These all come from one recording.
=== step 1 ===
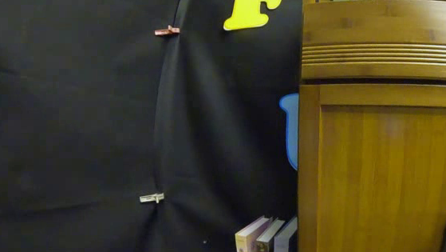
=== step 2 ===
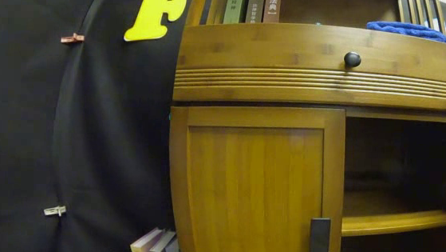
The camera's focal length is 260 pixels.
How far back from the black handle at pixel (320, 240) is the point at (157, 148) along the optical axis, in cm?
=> 56.1
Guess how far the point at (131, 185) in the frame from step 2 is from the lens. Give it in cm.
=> 90.0
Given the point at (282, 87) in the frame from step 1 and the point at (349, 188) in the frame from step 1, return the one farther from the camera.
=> point at (282, 87) in the frame from step 1
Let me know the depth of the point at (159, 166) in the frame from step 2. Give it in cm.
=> 88.5
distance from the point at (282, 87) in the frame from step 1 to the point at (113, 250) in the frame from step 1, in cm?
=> 91.3
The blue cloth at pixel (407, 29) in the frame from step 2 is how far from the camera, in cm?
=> 40.2
